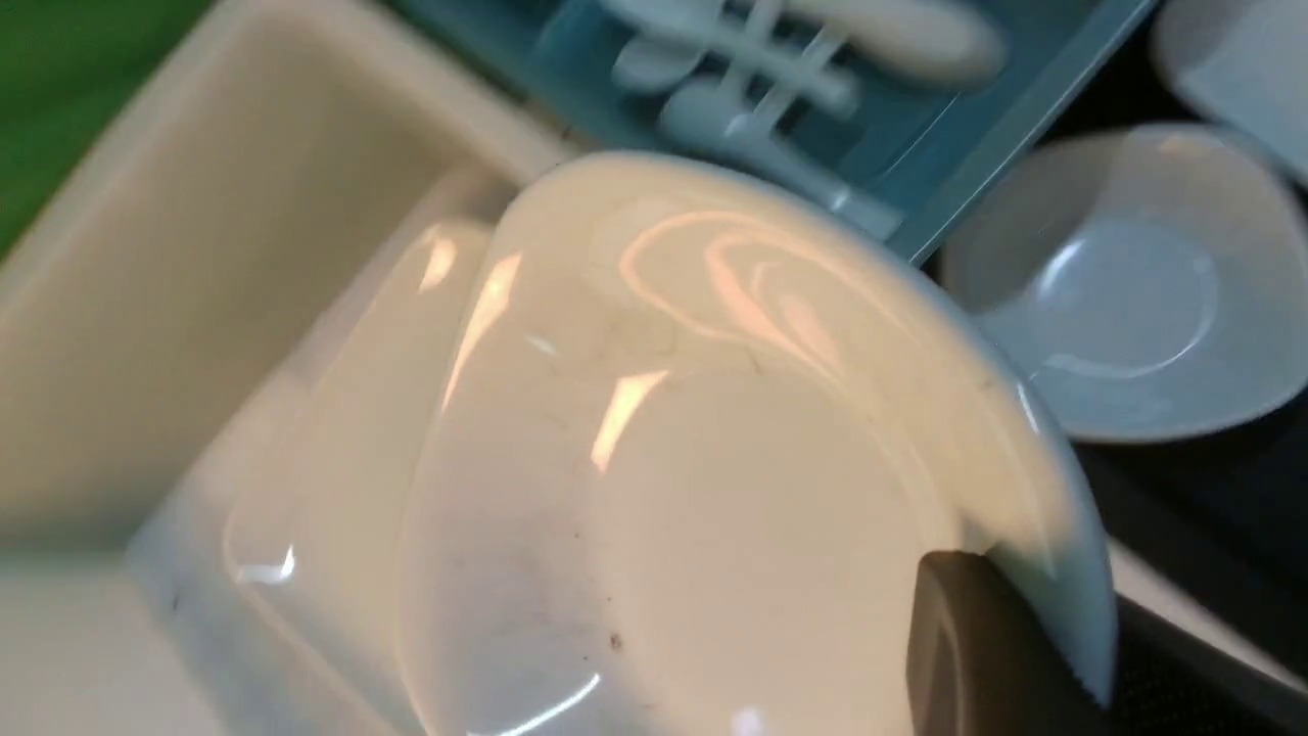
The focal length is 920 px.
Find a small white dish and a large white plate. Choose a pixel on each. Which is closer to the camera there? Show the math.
Small white dish: at (1124, 267), depth ~ 37.4 cm
Large white plate: at (738, 425), depth ~ 14.4 cm
Compare the depths: 14.4 < 37.4
Answer: large white plate
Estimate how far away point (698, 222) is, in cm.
12.4
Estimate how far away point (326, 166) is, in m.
0.448
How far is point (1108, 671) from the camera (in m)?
0.087
